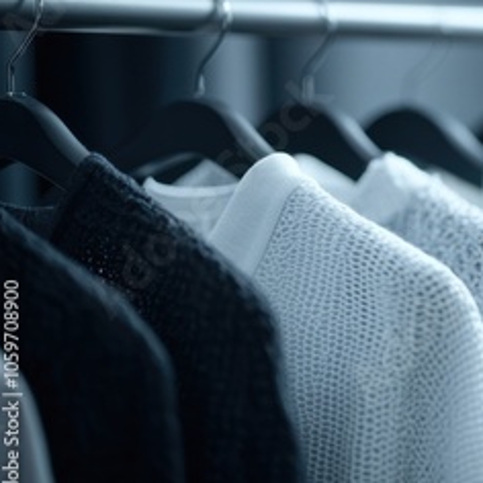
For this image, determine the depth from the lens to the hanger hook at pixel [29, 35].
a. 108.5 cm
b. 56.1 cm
a
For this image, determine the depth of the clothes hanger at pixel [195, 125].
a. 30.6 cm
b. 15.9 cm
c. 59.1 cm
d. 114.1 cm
d
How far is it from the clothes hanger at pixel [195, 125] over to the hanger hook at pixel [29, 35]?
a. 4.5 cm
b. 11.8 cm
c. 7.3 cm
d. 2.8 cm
b
